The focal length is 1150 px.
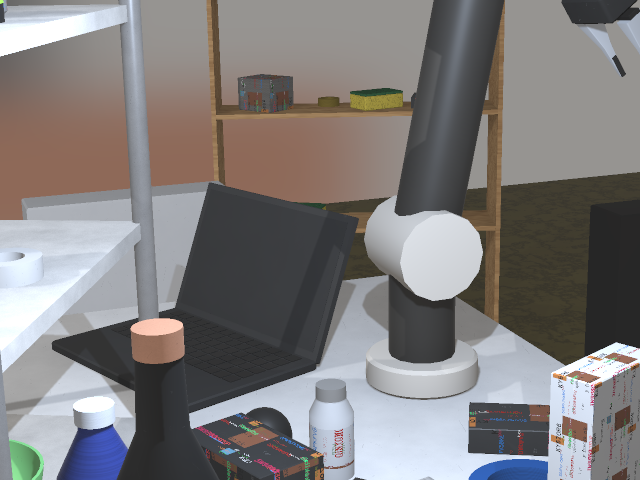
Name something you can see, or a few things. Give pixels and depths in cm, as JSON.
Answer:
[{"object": "bottle", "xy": [333, 429], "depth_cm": 110.3}, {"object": "box", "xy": [508, 429], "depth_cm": 116.4}]

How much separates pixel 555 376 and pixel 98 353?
27.72 inches

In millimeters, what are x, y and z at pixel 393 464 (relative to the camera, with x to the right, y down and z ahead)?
(74, 226, 1154)

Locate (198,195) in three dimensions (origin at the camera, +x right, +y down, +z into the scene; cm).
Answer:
(-25.4, -9.3, 240.0)

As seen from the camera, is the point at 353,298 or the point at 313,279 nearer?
the point at 313,279

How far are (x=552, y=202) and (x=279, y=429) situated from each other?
4.701 meters

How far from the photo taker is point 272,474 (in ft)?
3.170

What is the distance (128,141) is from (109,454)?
41.0 centimetres

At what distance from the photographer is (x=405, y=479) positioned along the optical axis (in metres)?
1.122

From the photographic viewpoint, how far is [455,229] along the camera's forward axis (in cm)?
127.7

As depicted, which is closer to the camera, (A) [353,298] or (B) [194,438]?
(B) [194,438]

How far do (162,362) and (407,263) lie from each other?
2.124 feet

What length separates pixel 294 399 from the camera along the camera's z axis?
1.321m

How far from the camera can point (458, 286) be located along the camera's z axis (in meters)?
1.296

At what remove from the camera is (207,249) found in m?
1.595

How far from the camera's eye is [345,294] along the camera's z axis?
1703 millimetres

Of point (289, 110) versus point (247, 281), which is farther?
point (289, 110)

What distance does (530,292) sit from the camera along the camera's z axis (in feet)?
14.001
